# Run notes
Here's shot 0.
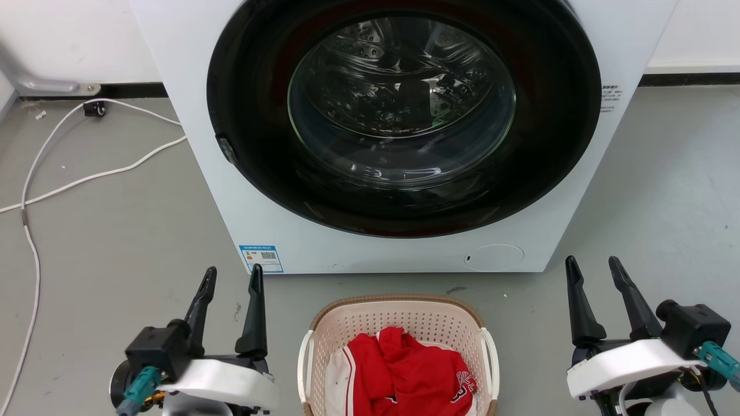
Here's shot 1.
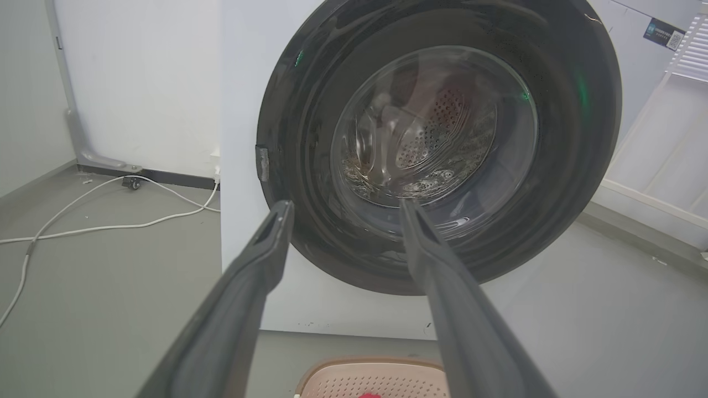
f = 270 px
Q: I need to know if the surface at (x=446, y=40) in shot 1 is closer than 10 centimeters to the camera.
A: Nope
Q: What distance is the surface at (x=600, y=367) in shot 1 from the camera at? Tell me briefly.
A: It's 68.2 centimeters away.
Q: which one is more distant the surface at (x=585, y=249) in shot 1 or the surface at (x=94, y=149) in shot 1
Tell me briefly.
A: The surface at (x=585, y=249) in shot 1 sits farther back.
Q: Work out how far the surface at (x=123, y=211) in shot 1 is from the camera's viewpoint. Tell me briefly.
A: Around 89.9 centimeters.
